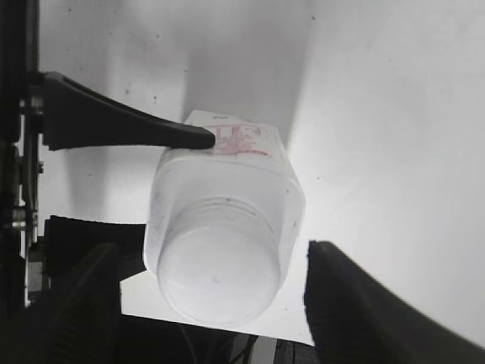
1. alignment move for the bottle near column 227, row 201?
Right: 0.5 centimetres / up: 1.0 centimetres.
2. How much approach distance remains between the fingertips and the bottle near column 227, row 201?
2.7 centimetres.
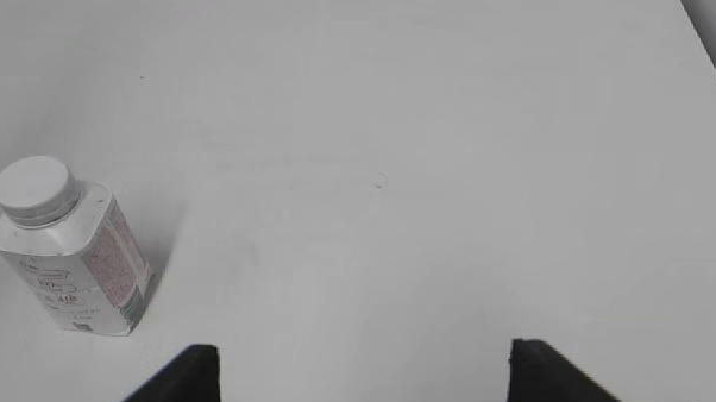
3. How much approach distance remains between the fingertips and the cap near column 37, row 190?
20.4 centimetres.
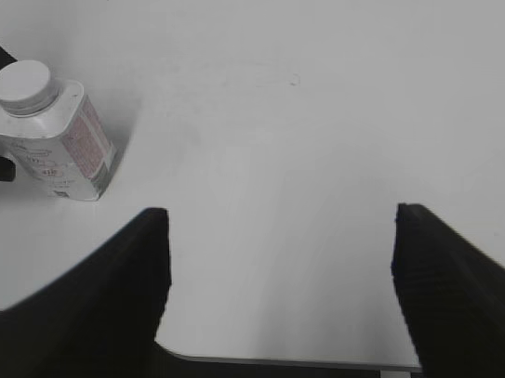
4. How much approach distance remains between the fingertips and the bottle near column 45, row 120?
20.9 centimetres.
